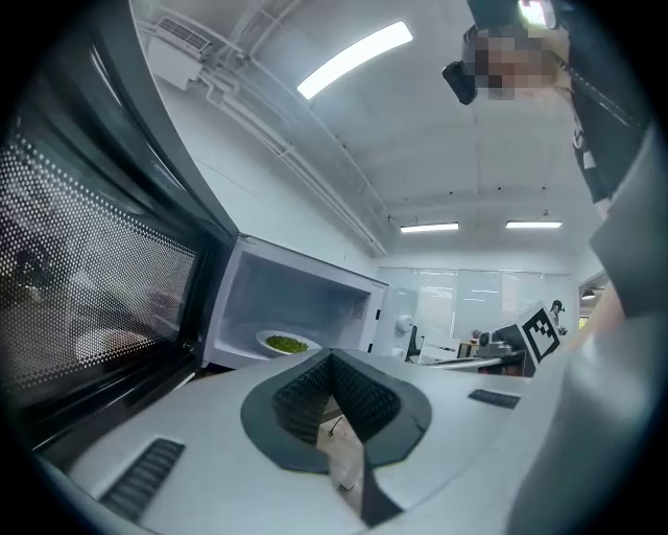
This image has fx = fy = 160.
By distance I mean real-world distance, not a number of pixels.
Prompt: Calculate the distance from pixel (422,226) to pixel (429,200). Reply in plain English.
Response: distance from pixel (422,226) to pixel (429,200) is roughly 2.8 ft

Prompt: Which is nearest the camera out of pixel (456,211) and pixel (258,134)? Reply in plain English.
Response: Between pixel (456,211) and pixel (258,134), the one more in the foreground is pixel (258,134).

Prompt: Is the camera closer to pixel (429,200) than to pixel (198,310)? Answer yes or no.
Response: no

